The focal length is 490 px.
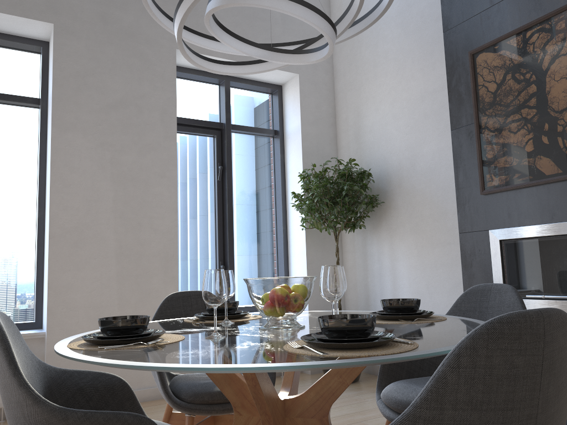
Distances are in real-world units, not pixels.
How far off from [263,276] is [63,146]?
90.4 inches

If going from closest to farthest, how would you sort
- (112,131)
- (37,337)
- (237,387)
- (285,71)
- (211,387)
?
1. (237,387)
2. (211,387)
3. (37,337)
4. (112,131)
5. (285,71)

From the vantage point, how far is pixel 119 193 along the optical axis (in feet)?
13.1

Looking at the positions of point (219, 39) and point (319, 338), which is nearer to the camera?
point (319, 338)

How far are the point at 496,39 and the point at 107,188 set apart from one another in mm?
3046

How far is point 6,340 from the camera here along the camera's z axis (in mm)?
1293

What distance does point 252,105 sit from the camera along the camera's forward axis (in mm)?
5273

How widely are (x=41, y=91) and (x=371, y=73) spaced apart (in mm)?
2968

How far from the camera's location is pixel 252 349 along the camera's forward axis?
4.32ft

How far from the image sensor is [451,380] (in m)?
0.83

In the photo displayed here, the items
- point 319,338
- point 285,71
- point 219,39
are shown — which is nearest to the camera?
point 319,338

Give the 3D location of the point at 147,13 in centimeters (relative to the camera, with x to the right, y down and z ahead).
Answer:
(-120, -175, 430)

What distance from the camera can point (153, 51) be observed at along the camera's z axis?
4289 mm

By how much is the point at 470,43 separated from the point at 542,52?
58 cm

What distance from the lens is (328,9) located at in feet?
17.6

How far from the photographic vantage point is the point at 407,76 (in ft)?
14.2

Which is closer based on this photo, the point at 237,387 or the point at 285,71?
the point at 237,387

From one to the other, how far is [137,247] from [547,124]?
3072mm

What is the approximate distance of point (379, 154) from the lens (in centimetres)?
463

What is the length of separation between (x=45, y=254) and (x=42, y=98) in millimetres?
1320

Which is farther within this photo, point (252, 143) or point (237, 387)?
point (252, 143)

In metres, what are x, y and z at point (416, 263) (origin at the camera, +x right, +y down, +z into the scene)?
(1.13, 0.43, 4.18)

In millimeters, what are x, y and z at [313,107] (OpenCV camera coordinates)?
(314, -1091, 5105)
